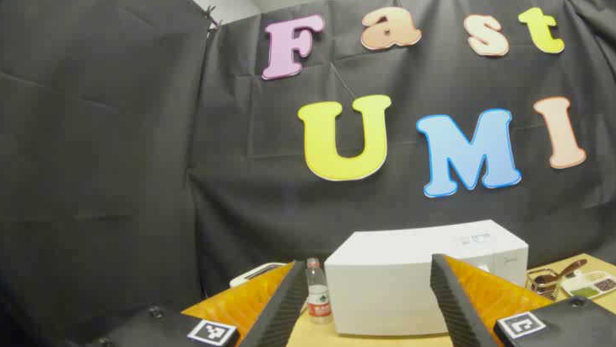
> Which has the larger distance to the camera, pixel [140, 180] or the white microwave at [413, 290]?
pixel [140, 180]
> Which has the larger distance to the camera, pixel [344, 267] or the small bottle at [317, 295]?
the small bottle at [317, 295]
> Which has the larger distance to the camera, pixel [548, 170] or pixel [182, 218]?
pixel [182, 218]
> Which has the larger distance to the camera, pixel [475, 214] or pixel [180, 149]?
pixel [180, 149]
> What's the depth to pixel [340, 203]?
959 mm
> From the white microwave at [413, 290], how far is pixel [548, 170]?
748 mm
